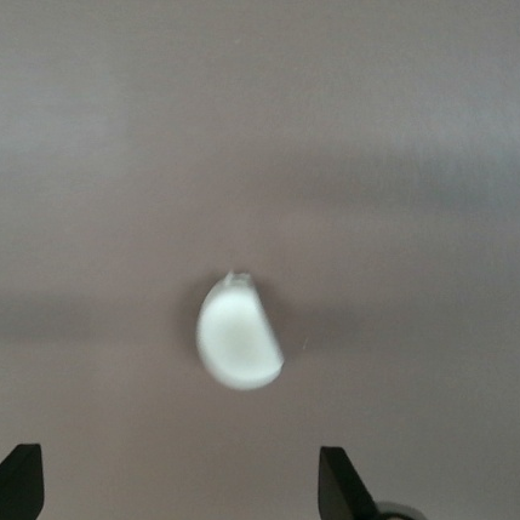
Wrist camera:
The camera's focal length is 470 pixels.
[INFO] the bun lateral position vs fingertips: 0.028 m to the right
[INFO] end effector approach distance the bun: 0.120 m
